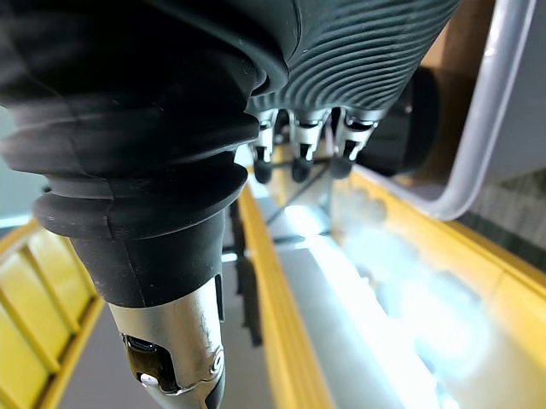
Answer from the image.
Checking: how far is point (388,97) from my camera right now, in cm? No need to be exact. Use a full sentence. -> From the lens, point (388,97) is about 11 cm away.
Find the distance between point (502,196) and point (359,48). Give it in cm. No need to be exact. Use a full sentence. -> The distance of point (502,196) from point (359,48) is about 88 cm.
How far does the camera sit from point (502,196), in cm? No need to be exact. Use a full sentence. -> From the viewpoint of this photo, point (502,196) is 70 cm away.
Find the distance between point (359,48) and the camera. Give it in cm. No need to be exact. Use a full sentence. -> The camera sees point (359,48) at a depth of 7 cm.
